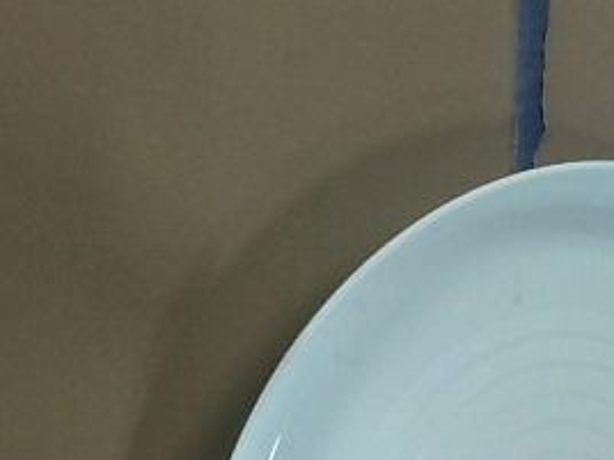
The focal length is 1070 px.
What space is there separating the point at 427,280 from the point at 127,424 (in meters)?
0.069

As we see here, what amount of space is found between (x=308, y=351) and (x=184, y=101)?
5.7 cm

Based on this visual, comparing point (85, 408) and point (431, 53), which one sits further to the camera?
point (431, 53)

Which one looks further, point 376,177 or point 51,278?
point 376,177

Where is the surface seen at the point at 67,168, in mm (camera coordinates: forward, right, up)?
(213, -47, 12)

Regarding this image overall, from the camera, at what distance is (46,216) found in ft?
0.698

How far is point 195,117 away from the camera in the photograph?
22.2cm

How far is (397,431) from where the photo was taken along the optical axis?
239 mm

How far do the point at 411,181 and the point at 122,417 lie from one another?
3.13 inches

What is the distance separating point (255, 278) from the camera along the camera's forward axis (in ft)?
0.751

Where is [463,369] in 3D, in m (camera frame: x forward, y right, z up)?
(0.244, 0.036, -0.032)

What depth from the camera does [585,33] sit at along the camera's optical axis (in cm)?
25.5

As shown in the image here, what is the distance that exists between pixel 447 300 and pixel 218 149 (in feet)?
0.202

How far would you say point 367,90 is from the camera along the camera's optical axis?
0.235 m

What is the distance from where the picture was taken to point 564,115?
0.836ft

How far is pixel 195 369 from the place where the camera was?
22.5 cm

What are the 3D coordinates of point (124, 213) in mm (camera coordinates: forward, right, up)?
(218, -36, 3)

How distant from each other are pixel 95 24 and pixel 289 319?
0.242ft

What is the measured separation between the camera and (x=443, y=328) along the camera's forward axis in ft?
0.789

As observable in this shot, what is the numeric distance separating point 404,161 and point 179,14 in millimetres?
60

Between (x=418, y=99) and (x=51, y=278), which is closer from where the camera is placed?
(x=51, y=278)
